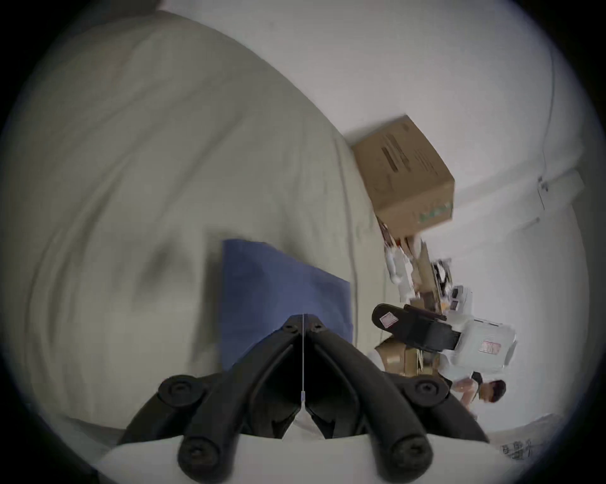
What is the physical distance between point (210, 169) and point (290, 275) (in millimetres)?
181

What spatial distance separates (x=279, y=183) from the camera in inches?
12.16

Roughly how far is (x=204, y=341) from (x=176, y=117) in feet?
0.927

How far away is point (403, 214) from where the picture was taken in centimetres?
94.0

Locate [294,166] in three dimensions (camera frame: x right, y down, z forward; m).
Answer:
(-0.018, -0.169, 0.372)

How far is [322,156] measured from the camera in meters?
0.544

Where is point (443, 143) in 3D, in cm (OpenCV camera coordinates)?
(118.2, -83.6, 105.3)

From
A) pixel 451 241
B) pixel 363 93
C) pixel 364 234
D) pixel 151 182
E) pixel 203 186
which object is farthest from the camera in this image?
pixel 451 241

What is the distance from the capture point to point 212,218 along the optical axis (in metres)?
0.185

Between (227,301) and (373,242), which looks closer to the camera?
(227,301)

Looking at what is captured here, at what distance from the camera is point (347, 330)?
326mm

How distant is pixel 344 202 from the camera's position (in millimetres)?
551

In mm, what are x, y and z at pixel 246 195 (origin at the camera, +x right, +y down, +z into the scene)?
(-79, -66, 237)

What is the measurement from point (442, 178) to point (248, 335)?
1.041 meters

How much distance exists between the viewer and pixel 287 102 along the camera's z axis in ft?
1.655

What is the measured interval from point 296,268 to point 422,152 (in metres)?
1.039

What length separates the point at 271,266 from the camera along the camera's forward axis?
0.742ft

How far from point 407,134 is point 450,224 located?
197.6 centimetres

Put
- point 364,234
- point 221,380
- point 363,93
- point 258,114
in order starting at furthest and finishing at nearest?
1. point 363,93
2. point 364,234
3. point 258,114
4. point 221,380

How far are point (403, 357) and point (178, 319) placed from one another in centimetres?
142.7

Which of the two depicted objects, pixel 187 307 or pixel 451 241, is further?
pixel 451 241

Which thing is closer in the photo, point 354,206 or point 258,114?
point 258,114

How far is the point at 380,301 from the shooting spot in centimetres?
54.2
